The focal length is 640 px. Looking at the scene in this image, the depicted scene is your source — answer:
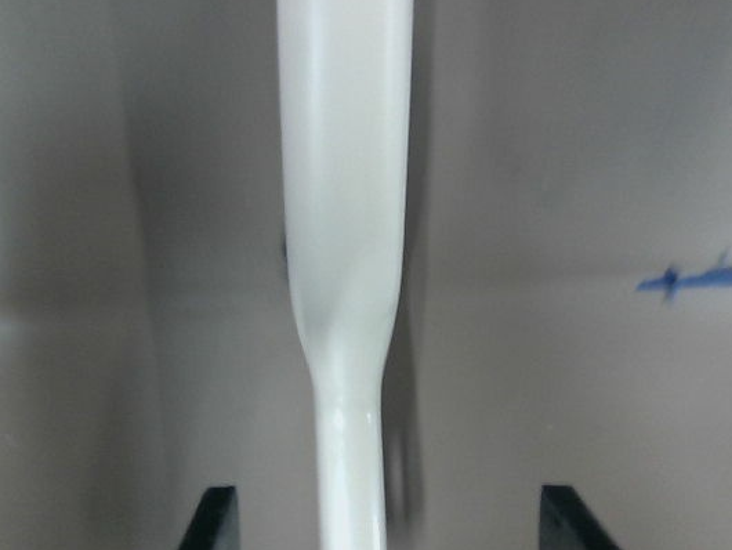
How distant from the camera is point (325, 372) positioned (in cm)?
20.0

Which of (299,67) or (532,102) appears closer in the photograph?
(299,67)

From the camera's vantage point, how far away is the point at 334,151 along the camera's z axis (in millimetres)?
176

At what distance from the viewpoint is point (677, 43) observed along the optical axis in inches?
9.64

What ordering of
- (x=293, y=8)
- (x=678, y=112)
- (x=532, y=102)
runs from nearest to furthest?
(x=293, y=8) < (x=532, y=102) < (x=678, y=112)

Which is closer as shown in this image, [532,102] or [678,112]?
[532,102]

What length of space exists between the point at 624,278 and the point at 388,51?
0.152 meters

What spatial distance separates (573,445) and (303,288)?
0.162 meters

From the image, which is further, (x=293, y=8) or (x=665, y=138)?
(x=665, y=138)

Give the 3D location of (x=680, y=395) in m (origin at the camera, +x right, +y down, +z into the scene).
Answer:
(0.140, 0.054, 0.289)

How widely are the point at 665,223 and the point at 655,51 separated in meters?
0.067

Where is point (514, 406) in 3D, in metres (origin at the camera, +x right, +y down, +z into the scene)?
(0.063, 0.056, 0.273)

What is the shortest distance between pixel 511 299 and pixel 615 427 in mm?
85

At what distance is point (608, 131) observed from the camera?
24.9cm

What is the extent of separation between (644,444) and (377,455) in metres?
0.145

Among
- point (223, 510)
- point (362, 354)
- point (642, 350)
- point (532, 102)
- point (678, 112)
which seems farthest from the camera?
point (642, 350)

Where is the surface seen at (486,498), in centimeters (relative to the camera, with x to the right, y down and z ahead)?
(5.3, 9.7, 28.0)

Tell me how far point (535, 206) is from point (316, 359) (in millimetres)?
107

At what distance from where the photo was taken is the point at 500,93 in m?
0.223

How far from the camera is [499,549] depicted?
0.286 meters

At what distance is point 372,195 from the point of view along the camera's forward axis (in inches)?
7.16

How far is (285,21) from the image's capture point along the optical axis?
0.567ft

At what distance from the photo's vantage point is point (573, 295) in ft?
0.873
